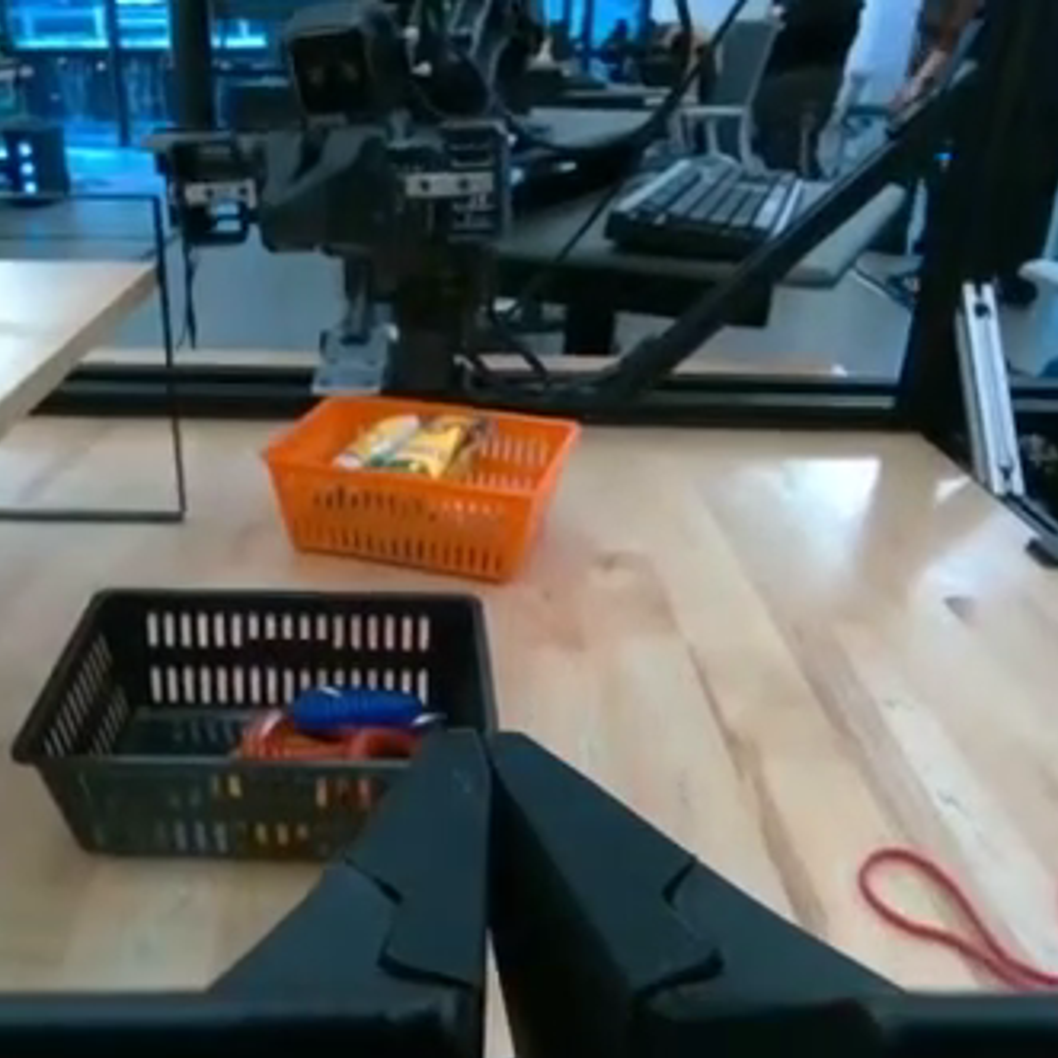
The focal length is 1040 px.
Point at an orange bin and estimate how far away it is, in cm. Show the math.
Location: (439, 525)
Opposite edges: (270, 467), (546, 503)
Size in the image = √((546 − 270)² + (503 − 467)²) = 278 px
Real size ≈ 14.9 cm
Distance = focal length × real size / size in the image = 1040 × 14.9 / 278 = 55.7 cm
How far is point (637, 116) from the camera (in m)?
1.35
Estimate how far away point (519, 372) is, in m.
0.80
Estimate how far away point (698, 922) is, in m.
0.07
